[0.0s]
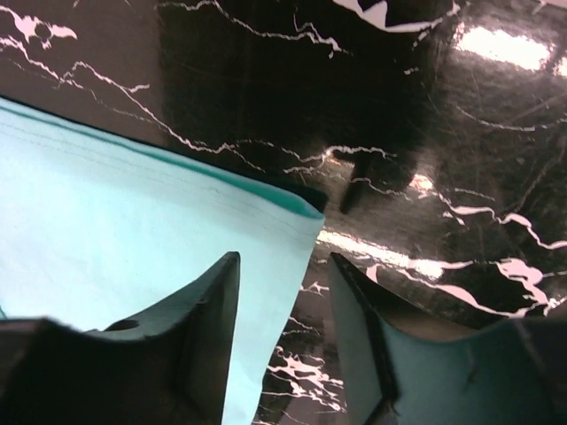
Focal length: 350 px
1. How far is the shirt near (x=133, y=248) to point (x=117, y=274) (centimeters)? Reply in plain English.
I'd say 3.7 cm.
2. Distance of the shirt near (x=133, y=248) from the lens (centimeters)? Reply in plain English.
Close to 21.0 cm.
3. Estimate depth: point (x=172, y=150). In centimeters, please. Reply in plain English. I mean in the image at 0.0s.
15.7 cm.
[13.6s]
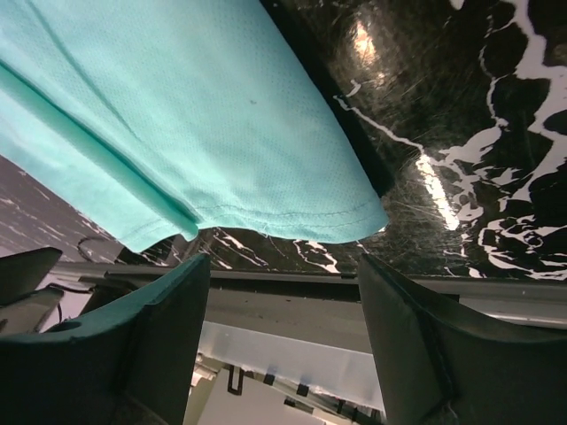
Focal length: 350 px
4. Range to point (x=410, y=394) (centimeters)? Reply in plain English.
It's 9.0 cm away.
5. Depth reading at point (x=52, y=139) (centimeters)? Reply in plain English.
It's about 18.8 cm away.
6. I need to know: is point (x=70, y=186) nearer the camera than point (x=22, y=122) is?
no
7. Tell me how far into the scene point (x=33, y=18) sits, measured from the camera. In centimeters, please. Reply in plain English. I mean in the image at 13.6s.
Roughly 12.2 cm.
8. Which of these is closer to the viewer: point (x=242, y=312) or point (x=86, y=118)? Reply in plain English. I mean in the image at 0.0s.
The closer one is point (x=86, y=118).
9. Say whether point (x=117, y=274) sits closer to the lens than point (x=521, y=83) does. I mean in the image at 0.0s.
no
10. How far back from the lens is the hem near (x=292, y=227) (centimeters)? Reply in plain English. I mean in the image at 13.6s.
It's 16.0 cm away.
